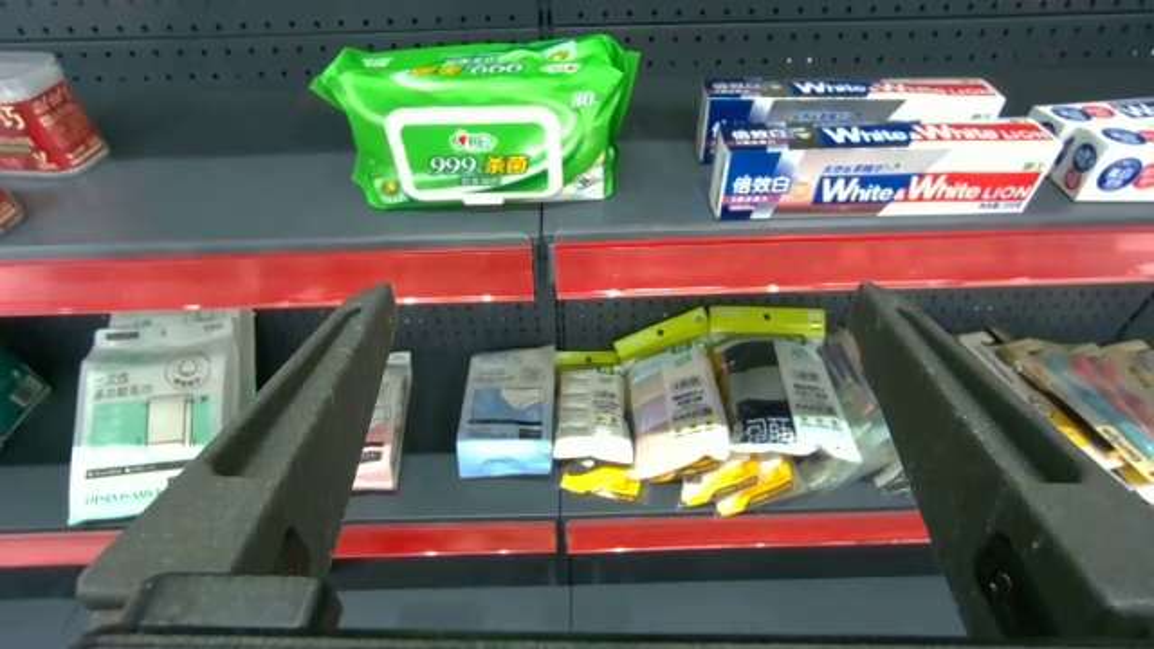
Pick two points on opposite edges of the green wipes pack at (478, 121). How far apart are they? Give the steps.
Physical size ≈ 11.0 cm
Opposite edges: (474, 46), (483, 204)
Apparent size = √((483 − 474)² + (204 − 46)²) = 158 px
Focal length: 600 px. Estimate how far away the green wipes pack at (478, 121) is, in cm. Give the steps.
Depth = focal length × physical size ÷ apparent size = 600 × 11.0 ÷ 158 = 41.8 cm
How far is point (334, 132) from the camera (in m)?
0.57
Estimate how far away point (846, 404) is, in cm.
75.0
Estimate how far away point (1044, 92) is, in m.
0.59
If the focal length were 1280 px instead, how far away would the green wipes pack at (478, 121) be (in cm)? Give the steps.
Depth = focal length × physical size ÷ apparent size = 1280 × 11.0 ÷ 158 = 89.1 cm
